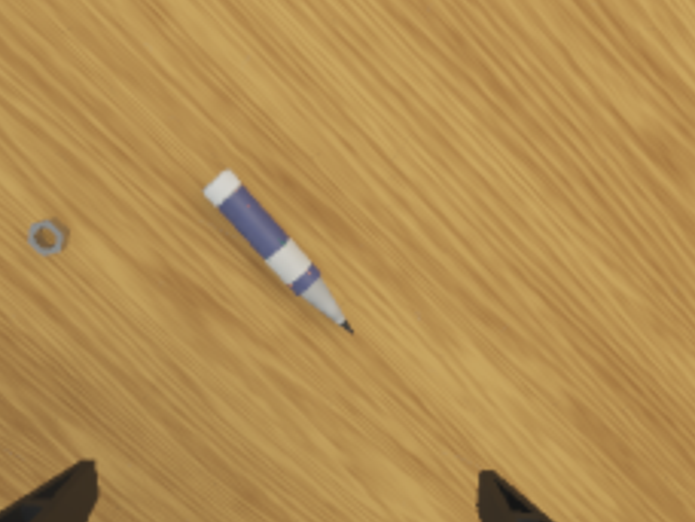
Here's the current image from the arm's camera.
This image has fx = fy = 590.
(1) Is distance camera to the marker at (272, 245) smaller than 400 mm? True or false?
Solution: true
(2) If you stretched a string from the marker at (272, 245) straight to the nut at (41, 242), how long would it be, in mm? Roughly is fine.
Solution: 116 mm
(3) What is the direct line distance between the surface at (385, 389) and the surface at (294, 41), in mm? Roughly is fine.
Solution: 178 mm
